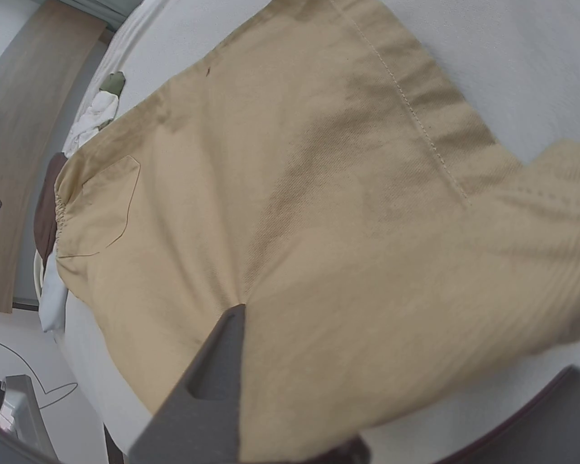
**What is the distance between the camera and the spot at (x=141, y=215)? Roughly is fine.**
16 centimeters, roughly.

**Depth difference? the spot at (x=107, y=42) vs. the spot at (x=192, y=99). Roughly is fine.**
The spot at (x=107, y=42) sits 61 centimeters further back.

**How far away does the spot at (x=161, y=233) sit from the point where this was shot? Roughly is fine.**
Estimated at 15 centimeters.

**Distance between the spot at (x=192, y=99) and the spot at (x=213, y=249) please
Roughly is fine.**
Roughly 12 centimeters.

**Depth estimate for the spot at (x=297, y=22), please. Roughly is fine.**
It's 11 centimeters away.

